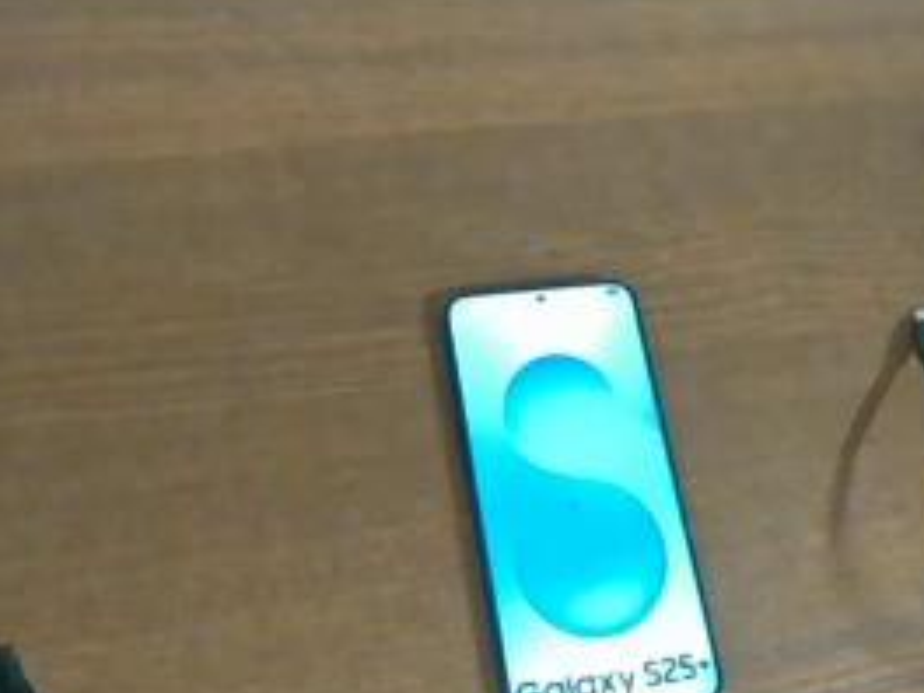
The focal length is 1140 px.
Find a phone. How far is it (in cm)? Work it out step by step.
Position in the image: (603, 628)
Endpoints: (477, 518), (677, 484)
Size in the image = √((677 - 477)² + (518 - 484)²) = 203 px
Actual size ≈ 7.4 cm
Distance from the camera = focal length · actual size / size in the image = 1140 · 7.4 / 203 = 41.6 cm
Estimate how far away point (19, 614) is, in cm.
36.1
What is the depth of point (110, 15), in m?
0.457
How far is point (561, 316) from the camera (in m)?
0.434
